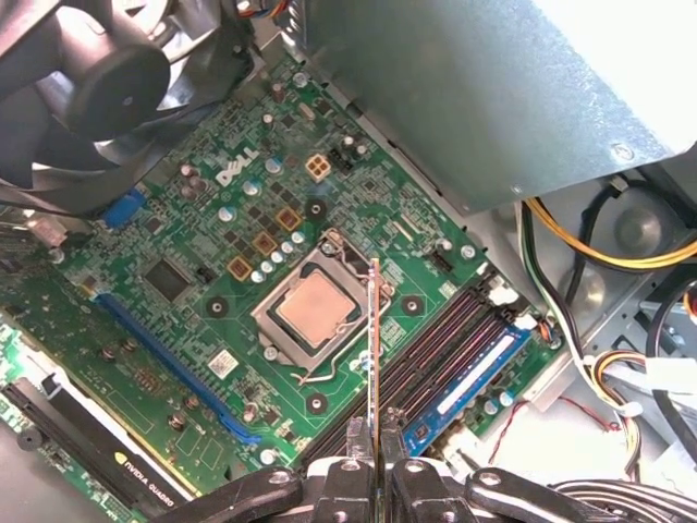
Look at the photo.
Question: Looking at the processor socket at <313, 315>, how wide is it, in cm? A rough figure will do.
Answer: 7 cm

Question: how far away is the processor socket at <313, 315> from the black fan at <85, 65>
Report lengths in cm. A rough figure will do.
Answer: 15 cm

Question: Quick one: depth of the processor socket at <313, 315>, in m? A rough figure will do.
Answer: 0.23 m

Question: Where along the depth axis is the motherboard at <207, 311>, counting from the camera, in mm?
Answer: 236 mm

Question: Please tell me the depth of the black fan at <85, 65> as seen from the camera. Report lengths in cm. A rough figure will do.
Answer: 12 cm

